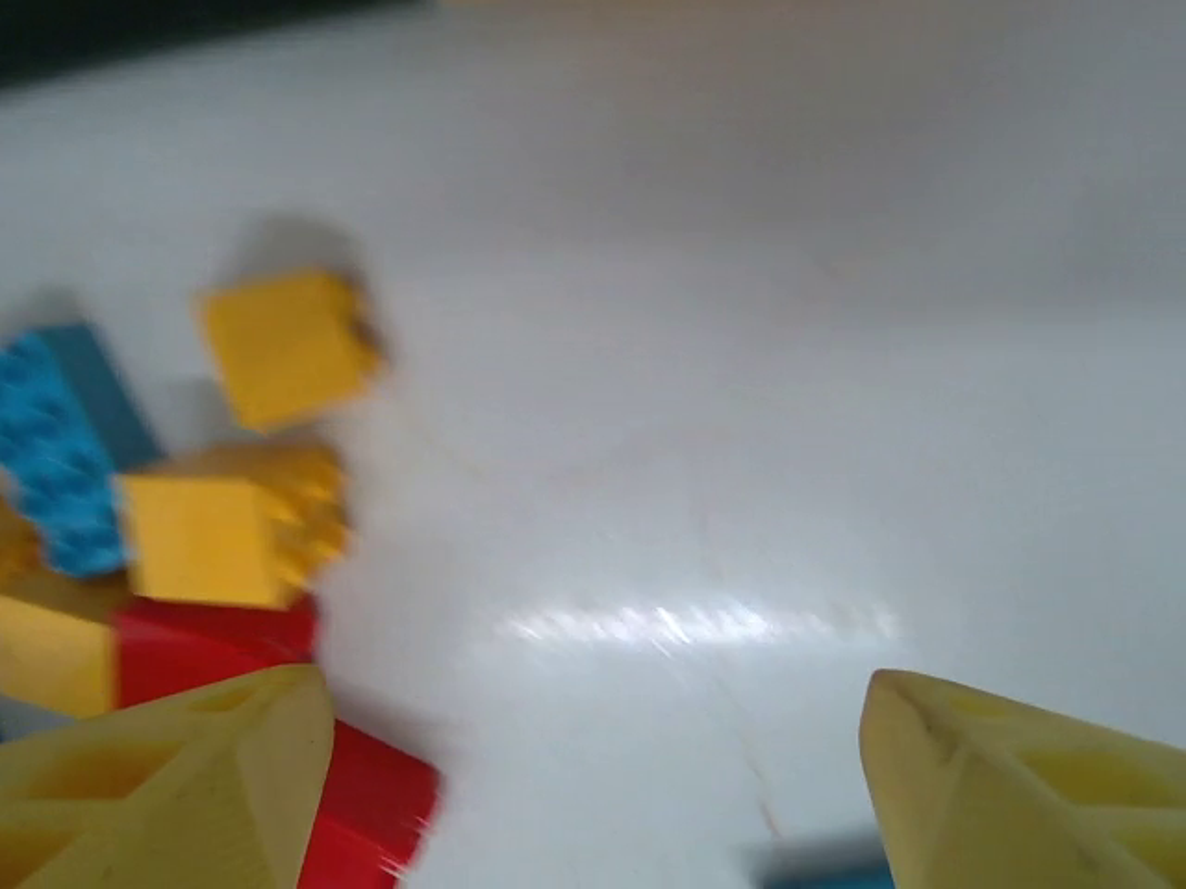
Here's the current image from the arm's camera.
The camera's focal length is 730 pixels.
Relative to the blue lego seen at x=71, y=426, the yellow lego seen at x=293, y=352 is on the right in the image.
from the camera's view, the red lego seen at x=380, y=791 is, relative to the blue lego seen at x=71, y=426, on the right.
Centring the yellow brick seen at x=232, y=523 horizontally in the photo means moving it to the right.
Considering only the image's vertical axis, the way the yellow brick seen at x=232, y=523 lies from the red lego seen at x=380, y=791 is up.
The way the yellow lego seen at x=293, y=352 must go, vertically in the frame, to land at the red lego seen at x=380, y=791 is down.
